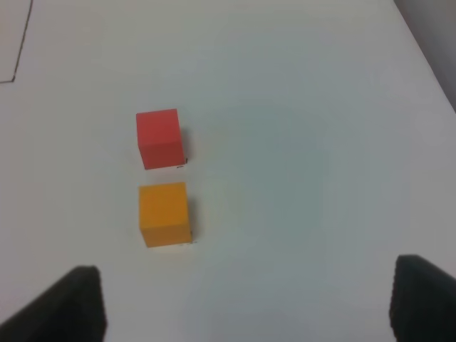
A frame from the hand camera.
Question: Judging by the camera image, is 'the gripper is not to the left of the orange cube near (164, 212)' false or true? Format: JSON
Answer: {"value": "true"}

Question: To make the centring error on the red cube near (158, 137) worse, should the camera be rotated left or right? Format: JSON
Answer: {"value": "right"}

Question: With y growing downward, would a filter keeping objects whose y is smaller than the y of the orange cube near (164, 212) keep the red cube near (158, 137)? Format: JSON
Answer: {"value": "yes"}

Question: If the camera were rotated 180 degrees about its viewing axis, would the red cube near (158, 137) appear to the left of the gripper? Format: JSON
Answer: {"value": "no"}

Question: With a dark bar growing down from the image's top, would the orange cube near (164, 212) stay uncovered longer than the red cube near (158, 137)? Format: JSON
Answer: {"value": "yes"}

